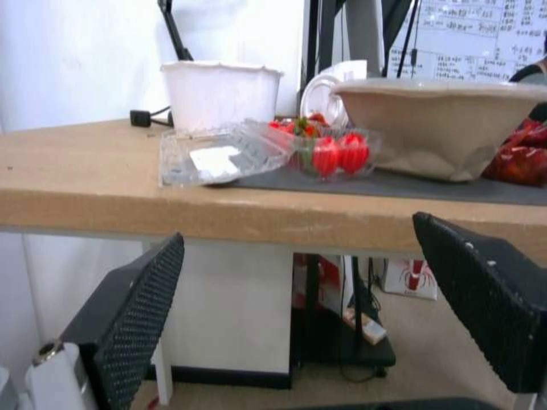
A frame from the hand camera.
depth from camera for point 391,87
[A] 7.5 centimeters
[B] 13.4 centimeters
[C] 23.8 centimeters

[C] 23.8 centimeters

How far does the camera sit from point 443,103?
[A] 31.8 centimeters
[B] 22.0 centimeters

[B] 22.0 centimeters

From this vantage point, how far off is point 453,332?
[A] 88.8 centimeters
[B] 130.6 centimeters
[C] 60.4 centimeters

[B] 130.6 centimeters

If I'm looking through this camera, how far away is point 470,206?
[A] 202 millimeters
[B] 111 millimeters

[A] 202 millimeters

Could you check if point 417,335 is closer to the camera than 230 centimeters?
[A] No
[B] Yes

[B] Yes

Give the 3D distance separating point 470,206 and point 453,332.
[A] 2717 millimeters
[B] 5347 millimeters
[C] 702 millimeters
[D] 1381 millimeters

[D] 1381 millimeters

